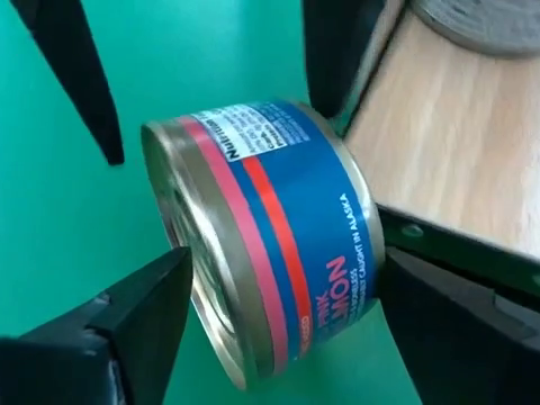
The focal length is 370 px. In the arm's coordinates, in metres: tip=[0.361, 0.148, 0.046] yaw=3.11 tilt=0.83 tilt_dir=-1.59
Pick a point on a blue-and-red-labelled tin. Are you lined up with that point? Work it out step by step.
Blue-and-red-labelled tin: pixel (275, 246)
Spot straight below the gripper: (286, 265)
Gap right in the picture ≈ -0.005 m
Gap up in the picture ≈ -0.003 m
Picture right, in the arm's axes = (cos(yaw), sin(yaw)) = (cos(3.11), sin(3.11)) = (-1.000, 0.032)
Picture up, in the arm's axes = (-sin(yaw), cos(yaw)) = (-0.032, -1.000)
Move = gap right · picture right + gap up · picture up = -0.005 · (-1.000, 0.032) + (-0.003) · (-0.032, -1.000) = (0.005, 0.003) m
Goal = tip + move = (0.361, 0.148) + (0.005, 0.003) = (0.366, 0.151) m
Length of the move = √(0.005² + 0.003²) = 0.006 m
Lined up (within 0.02 m)? 0.006 < 0.02, so yes
